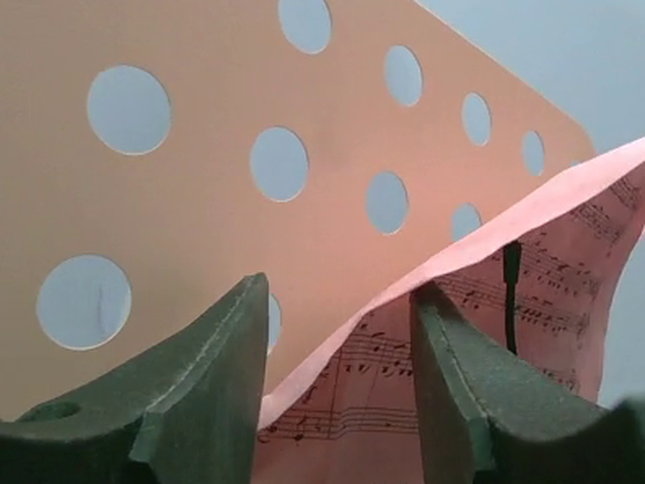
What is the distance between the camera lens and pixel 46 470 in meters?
0.05

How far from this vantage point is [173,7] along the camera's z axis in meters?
0.15

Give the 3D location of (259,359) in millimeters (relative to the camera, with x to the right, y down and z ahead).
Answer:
(-13, 24, 134)

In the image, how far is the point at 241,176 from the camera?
0.542 ft

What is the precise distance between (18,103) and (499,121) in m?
0.18

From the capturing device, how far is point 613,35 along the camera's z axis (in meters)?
0.60

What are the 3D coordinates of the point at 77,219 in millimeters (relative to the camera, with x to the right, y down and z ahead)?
(-49, -5, 132)

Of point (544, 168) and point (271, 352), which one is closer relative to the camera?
point (271, 352)

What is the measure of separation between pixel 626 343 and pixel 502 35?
334mm

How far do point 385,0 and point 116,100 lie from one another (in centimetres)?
10.5

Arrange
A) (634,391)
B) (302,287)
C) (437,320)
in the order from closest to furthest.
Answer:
(437,320) < (302,287) < (634,391)

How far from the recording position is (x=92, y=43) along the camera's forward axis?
132 mm

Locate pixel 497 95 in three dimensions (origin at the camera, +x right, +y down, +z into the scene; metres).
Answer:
(0.070, -0.059, 0.249)

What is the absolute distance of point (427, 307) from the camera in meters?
0.12

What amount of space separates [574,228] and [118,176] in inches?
4.12

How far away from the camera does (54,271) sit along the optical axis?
0.13m

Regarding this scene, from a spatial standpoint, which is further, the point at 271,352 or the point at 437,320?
the point at 271,352

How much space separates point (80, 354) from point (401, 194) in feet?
0.38

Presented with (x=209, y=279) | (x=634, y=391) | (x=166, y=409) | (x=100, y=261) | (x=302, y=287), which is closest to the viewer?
(x=166, y=409)

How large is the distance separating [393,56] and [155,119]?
0.09 metres

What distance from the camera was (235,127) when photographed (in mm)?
163

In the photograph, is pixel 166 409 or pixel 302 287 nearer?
pixel 166 409

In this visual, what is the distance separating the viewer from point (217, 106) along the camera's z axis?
15.8 centimetres
